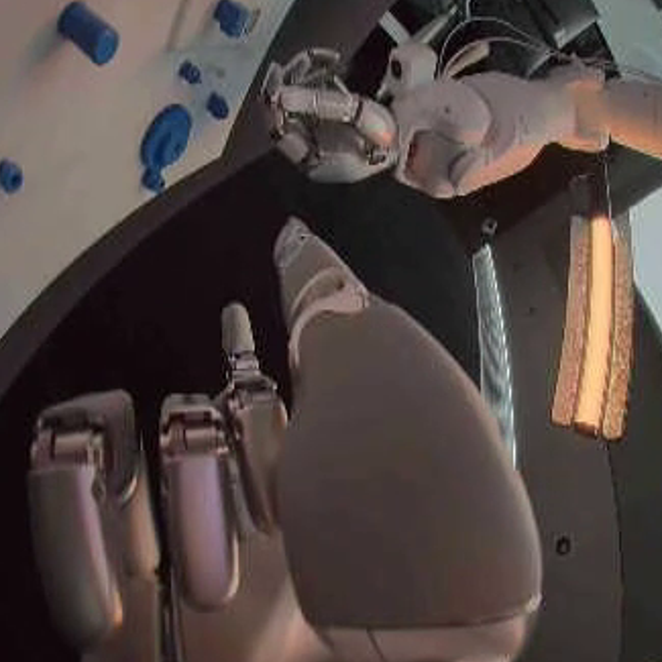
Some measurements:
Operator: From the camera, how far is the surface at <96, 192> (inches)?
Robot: 7.2 in.
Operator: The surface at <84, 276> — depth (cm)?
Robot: 24.3 cm.
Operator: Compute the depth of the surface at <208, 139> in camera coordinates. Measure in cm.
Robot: 31.8 cm.
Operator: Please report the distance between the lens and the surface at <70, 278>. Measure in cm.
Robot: 21.8 cm.
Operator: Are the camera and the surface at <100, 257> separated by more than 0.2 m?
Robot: Yes.
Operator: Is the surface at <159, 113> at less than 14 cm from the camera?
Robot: No.
